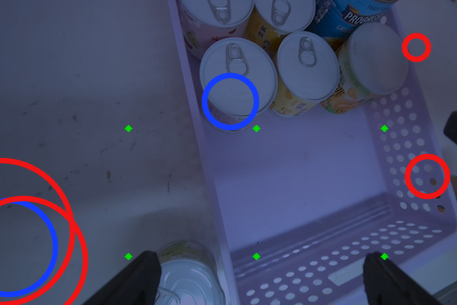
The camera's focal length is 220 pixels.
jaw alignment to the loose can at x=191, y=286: 5 centimeters to the left / 8 centimeters down.
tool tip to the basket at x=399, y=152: 27 centimeters.
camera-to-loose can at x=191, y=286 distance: 17 centimeters.
